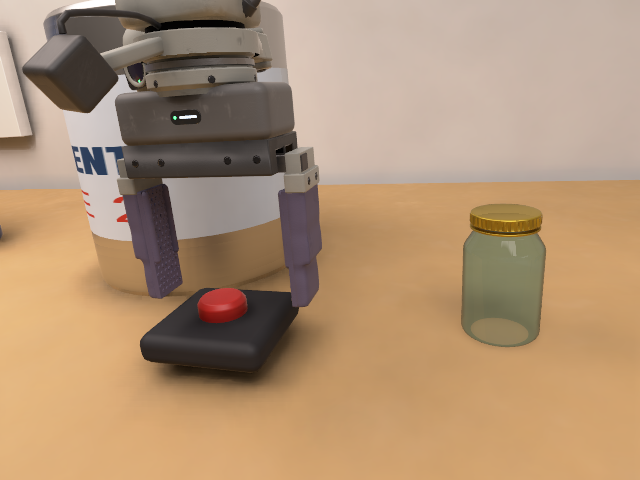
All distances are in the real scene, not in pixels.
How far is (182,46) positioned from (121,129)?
0.067m

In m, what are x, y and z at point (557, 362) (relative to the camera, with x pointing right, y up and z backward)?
(0.160, -0.083, -0.312)

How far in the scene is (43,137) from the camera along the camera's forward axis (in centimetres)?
117.3

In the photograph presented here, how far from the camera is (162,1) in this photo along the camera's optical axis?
0.233 m

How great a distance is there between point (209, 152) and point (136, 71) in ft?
0.290

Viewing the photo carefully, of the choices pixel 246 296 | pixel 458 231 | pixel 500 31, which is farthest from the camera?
pixel 500 31

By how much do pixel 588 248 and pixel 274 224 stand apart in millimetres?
344

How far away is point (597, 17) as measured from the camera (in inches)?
30.88

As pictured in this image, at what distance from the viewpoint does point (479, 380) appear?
0.299 m

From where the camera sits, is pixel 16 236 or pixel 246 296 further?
pixel 16 236

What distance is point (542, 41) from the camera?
0.817m

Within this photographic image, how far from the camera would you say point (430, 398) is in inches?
11.25

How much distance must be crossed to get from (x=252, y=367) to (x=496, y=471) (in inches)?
6.00

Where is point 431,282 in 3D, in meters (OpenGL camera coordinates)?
(0.109, -0.041, -0.451)

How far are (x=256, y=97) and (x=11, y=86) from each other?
115.5cm

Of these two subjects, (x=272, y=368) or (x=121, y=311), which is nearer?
(x=272, y=368)

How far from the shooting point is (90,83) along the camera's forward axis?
196 millimetres

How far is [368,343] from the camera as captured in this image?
352mm

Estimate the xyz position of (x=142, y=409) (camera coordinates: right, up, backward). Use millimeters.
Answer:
(-114, -108, -296)

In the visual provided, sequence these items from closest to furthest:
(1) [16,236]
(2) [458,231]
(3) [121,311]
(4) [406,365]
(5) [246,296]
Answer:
(4) [406,365] → (5) [246,296] → (3) [121,311] → (2) [458,231] → (1) [16,236]

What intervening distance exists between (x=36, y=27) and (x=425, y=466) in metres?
1.264

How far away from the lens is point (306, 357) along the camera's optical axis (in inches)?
13.38

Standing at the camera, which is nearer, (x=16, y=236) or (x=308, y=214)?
(x=308, y=214)
